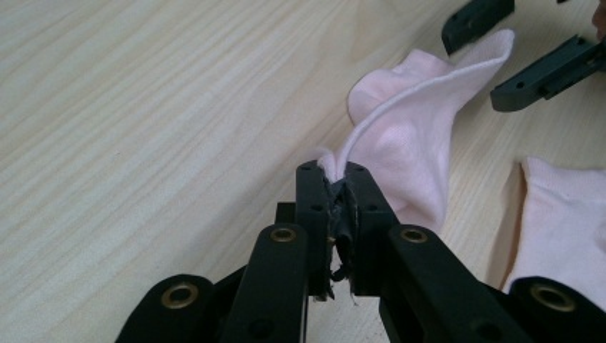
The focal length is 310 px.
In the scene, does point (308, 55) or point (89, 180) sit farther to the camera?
point (308, 55)

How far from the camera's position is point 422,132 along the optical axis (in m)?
0.150

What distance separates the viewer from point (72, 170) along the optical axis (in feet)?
0.464

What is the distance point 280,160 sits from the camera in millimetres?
160

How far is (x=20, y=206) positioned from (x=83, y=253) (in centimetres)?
3.5

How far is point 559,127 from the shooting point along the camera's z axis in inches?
7.86

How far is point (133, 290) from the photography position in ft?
0.416

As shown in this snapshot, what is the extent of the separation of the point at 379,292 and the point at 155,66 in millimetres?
162

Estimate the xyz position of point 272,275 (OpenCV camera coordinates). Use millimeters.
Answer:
(-6, 20, 60)

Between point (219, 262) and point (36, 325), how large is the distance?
7.0 cm

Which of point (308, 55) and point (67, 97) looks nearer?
point (67, 97)

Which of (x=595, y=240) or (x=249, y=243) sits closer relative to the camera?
(x=249, y=243)

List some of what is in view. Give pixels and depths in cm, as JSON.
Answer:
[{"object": "pink sock", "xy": [403, 136], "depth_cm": 14.0}]

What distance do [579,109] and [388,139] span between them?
0.551ft

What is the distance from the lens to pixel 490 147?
18.4cm

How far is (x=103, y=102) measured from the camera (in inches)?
6.18

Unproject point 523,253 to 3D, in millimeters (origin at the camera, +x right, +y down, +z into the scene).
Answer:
(109, 41, 151)

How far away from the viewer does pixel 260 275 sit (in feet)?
0.198
